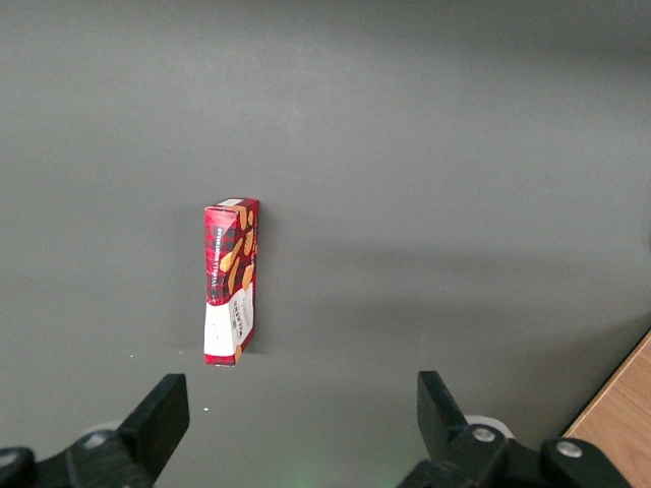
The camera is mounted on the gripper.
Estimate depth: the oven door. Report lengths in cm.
I don't see the oven door anywhere in the frame.
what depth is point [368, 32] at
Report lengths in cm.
The camera is 47.3 cm from point [368, 32].
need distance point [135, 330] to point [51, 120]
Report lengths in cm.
About 30.4 cm apart.
